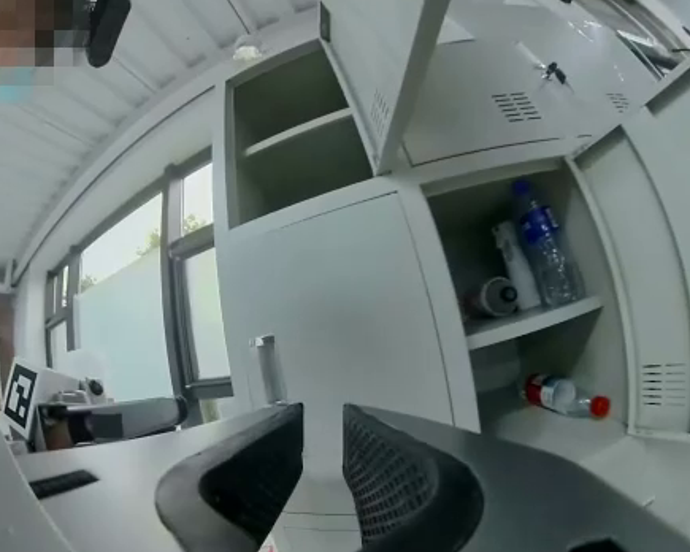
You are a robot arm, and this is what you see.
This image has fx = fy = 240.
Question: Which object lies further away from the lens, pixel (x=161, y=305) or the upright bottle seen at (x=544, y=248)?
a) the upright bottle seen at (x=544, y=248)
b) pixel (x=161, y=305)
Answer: b)

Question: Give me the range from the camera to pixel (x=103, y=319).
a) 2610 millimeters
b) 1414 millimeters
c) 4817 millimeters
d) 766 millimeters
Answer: b)

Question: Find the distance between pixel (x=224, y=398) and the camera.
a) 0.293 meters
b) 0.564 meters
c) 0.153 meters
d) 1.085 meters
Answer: d)

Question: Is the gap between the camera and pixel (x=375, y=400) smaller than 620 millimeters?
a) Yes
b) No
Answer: a)

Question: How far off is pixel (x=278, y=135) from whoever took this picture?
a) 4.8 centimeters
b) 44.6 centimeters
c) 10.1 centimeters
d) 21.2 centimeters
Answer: b)

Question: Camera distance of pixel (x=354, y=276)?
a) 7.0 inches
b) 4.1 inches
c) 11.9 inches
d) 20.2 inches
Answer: c)

